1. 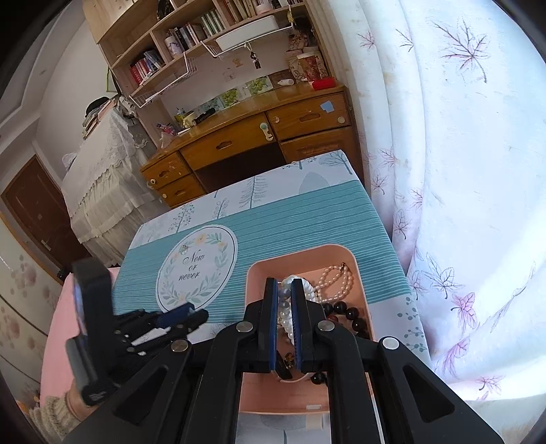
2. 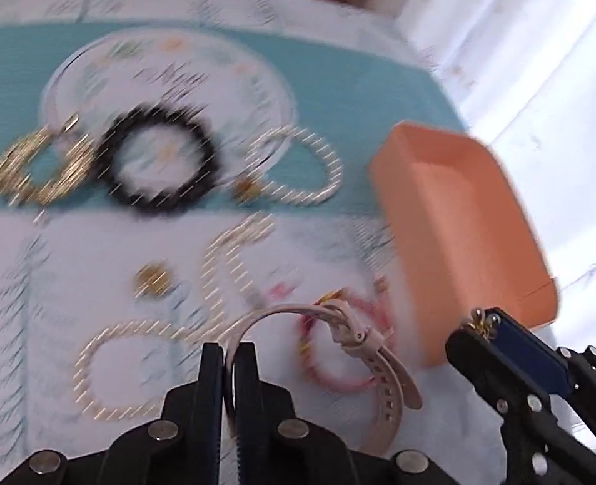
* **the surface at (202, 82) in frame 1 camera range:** 108.4 cm
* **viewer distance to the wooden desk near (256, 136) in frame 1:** 87.0 cm
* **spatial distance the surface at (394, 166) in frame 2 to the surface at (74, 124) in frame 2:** 24.0 cm
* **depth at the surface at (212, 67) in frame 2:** 30.8 cm
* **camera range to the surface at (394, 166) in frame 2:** 28.2 cm
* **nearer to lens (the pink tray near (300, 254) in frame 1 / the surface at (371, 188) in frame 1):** The pink tray near (300, 254) in frame 1
